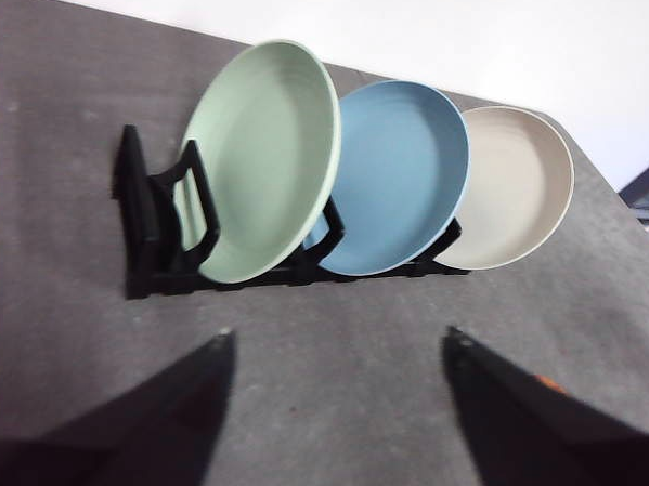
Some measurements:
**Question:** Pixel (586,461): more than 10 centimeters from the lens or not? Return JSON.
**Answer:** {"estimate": false}

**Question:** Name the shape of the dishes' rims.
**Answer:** Round

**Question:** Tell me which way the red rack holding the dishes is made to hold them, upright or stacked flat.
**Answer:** Upright, but the rack is black.

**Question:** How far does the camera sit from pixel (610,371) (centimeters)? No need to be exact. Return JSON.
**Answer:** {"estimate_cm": 61}

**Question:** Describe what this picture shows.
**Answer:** Three pastel plates, green, blue and beige, stand in a black rack on a grey surface, with blurry dark gripper fingers in the foreground.

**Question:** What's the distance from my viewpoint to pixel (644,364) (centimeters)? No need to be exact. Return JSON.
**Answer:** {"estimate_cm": 65}

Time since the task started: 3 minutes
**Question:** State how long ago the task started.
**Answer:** The task started 3 minutes ago.

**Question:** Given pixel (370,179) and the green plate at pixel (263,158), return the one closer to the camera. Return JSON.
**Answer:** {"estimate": "green plate at pixel (263,158)"}

